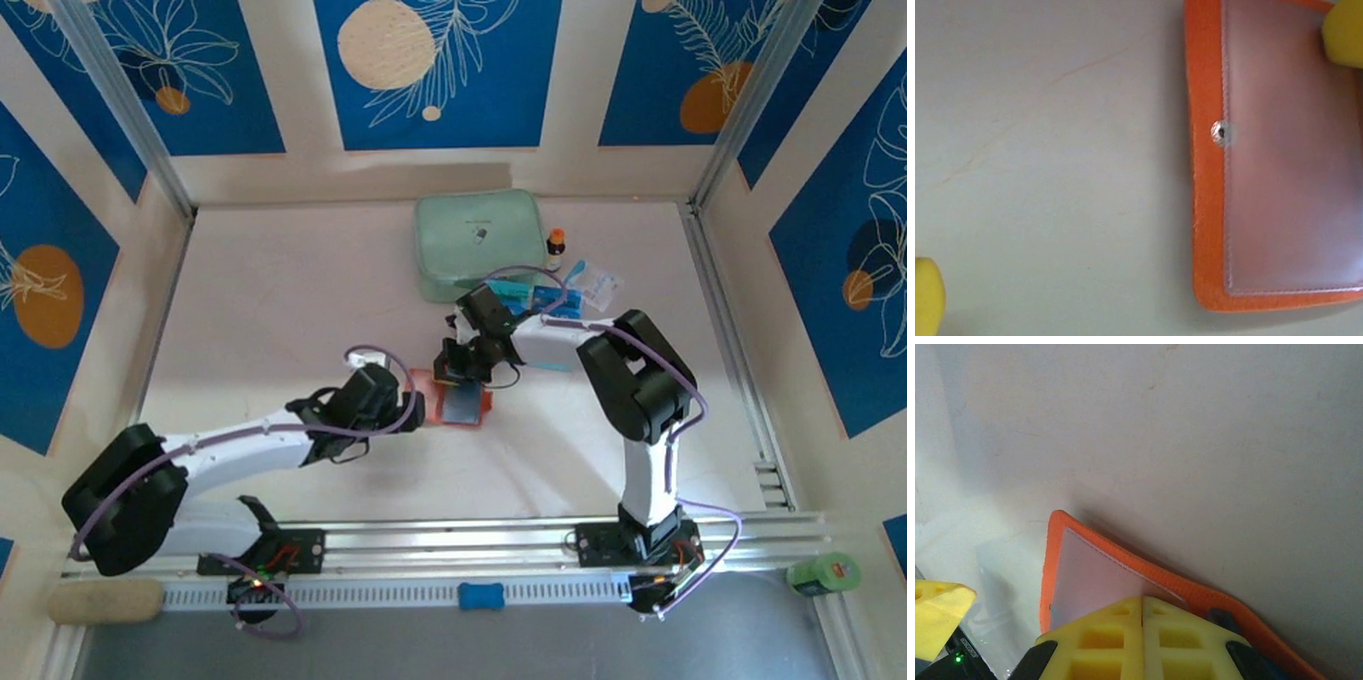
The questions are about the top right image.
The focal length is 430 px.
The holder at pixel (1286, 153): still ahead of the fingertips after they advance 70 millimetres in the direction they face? No
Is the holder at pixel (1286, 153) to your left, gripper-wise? No
